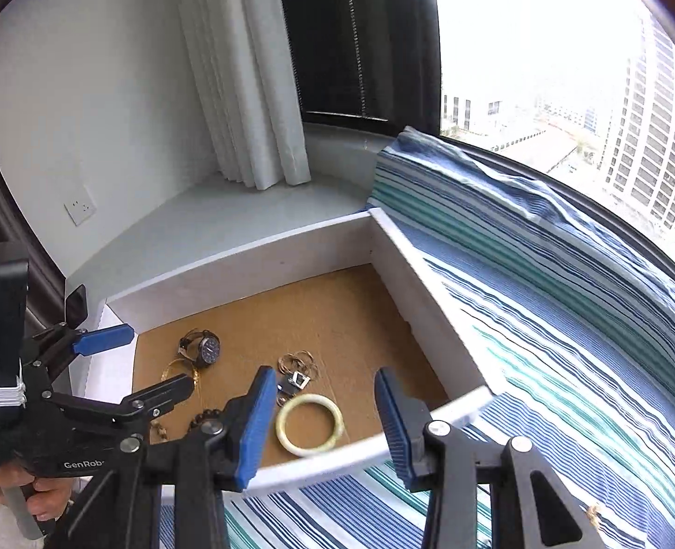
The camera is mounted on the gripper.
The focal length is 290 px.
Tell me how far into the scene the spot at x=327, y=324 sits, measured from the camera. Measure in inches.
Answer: 15.3 in
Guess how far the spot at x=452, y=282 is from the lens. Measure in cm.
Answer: 42.6 cm
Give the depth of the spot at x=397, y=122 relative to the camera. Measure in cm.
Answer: 58.2 cm
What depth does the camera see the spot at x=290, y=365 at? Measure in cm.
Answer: 34.5 cm
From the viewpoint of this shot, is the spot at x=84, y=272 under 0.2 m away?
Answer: No
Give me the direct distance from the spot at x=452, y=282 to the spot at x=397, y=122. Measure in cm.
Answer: 39.5 cm
